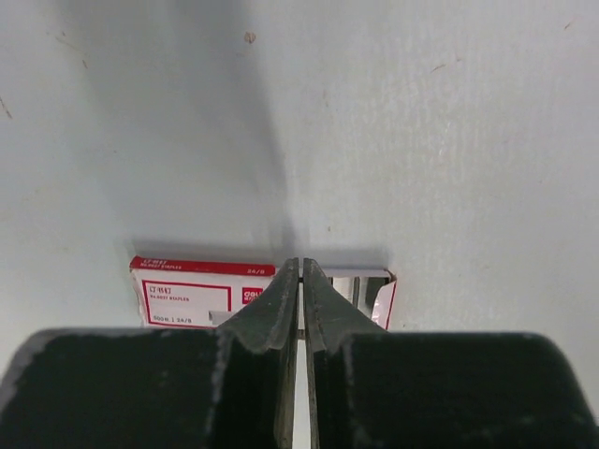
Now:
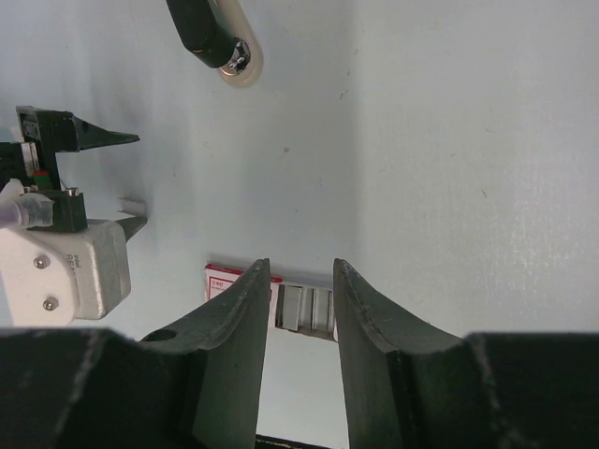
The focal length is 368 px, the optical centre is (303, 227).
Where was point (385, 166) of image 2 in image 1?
[451, 57]
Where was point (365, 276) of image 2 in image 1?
[409, 246]
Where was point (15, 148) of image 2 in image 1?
moved
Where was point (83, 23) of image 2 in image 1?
out of view
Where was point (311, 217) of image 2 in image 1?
[314, 165]
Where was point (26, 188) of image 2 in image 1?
out of view
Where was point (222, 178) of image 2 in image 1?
[122, 109]
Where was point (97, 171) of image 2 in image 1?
out of view
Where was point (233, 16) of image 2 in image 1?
out of view
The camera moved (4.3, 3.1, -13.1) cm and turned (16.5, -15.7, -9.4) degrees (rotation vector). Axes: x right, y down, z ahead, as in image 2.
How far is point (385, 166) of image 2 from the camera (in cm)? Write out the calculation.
Same point in image 1: (451, 57)
Lens distortion: small
Without the rotation = (451, 57) rotated by (-16.5, 15.7, 9.4) degrees = (588, 192)
Shift in x = 588 - 385 = 203 px
Pixels from centre = 588 - 303 = 285 px
Depth = (focal length * move right - pixels from centre * move ahead) / shift = (368 * 4.3 - 285 * (-13.1)) / 203 = (1582.4 - (-3733.5)) / 203 = 5315.9 / 203 = 26.2 cm
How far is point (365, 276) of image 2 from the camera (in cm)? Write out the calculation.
Same point in image 1: (409, 246)
Lens distortion: small
Without the rotation = (409, 246) rotated by (-16.5, 15.7, 9.4) degrees = (528, 398)
Shift in x = 528 - 365 = 163 px
Pixels from centre = 528 - 303 = 225 px
Depth = (focal length * move right - pixels from centre * move ahead) / shift = (368 * 4.3 - 225 * (-13.1)) / 163 = (1582.4 - (-2947.5)) / 163 = 4529.9 / 163 = 27.8 cm
